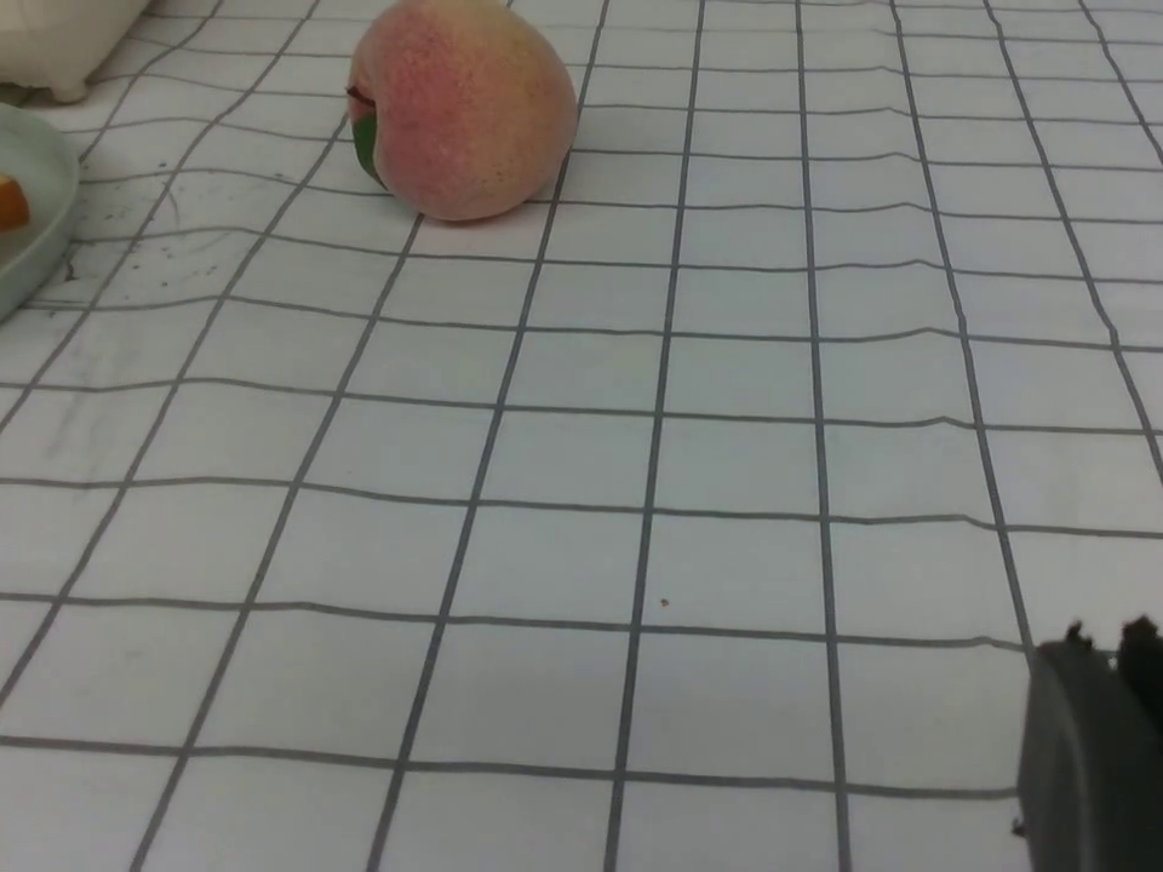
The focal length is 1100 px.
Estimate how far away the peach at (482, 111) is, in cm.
38.4
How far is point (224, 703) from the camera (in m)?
0.254
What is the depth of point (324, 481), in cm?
30.7
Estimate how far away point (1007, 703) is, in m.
0.253
